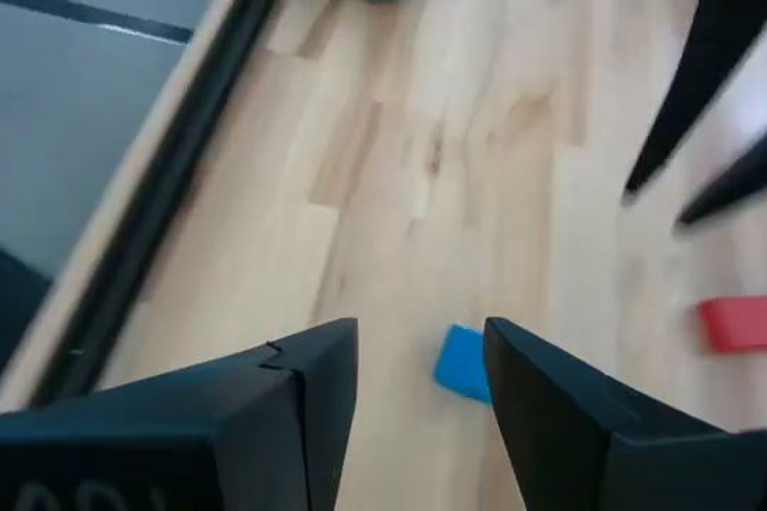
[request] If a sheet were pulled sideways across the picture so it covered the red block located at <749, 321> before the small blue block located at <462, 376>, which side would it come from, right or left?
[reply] right
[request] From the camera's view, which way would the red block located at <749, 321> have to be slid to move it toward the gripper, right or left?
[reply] left
